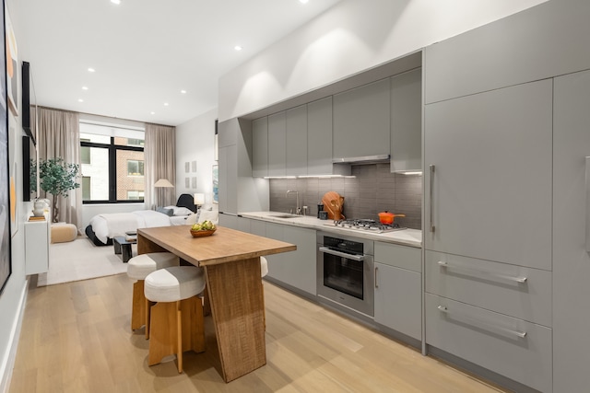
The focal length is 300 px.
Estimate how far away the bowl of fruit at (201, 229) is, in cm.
248.0
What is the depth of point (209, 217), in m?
5.387
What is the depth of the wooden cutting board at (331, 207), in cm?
356.1
